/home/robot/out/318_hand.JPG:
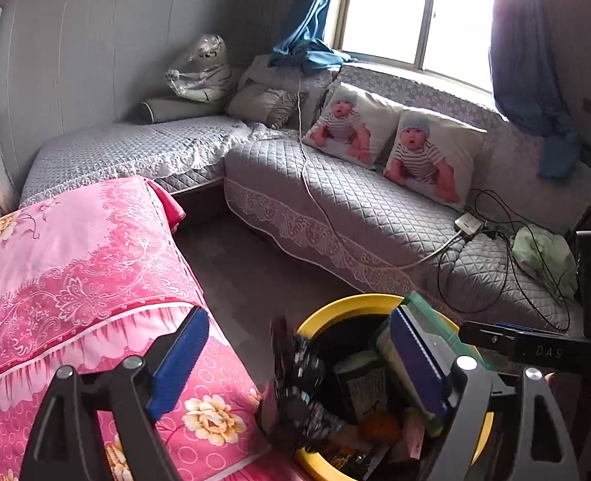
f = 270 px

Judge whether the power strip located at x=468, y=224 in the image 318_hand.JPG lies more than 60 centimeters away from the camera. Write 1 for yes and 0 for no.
1
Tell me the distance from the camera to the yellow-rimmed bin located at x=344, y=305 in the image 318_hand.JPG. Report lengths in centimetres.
I'd estimate 32.6 centimeters.
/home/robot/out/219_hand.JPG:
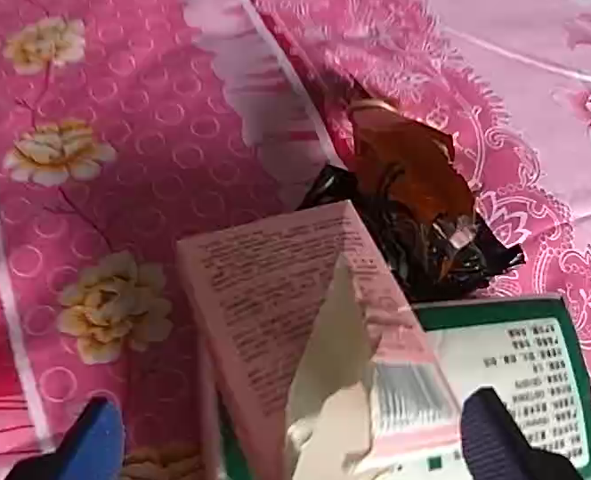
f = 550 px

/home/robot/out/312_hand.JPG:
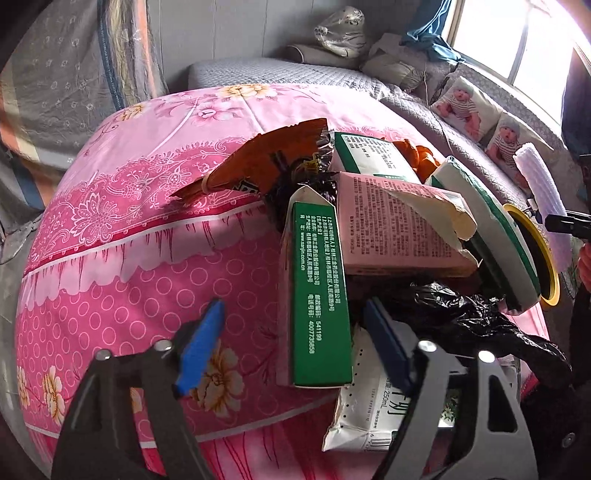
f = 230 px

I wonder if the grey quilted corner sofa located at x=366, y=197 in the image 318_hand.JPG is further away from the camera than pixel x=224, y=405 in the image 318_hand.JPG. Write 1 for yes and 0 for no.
1
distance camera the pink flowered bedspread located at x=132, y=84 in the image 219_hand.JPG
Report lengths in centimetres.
Estimated at 28.6 centimeters.
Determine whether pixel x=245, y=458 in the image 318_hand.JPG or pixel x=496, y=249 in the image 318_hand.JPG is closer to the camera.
Pixel x=245, y=458 in the image 318_hand.JPG, it seems.
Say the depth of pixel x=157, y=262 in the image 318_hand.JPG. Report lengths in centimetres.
Roughly 31.5 centimeters.
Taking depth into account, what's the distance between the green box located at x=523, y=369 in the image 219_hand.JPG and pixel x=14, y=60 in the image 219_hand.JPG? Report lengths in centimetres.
About 30.6 centimeters apart.
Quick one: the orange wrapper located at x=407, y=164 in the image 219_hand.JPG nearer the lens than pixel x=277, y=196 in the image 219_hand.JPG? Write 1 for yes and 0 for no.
1
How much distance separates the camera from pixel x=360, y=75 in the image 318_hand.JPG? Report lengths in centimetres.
Approximately 123.9 centimeters.
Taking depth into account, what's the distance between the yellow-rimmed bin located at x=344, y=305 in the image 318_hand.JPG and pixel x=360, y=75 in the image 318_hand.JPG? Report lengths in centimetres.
Estimated: 139.0 centimeters.
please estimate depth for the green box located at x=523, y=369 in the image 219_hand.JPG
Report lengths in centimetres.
The camera is 19.6 centimeters from the green box located at x=523, y=369 in the image 219_hand.JPG.
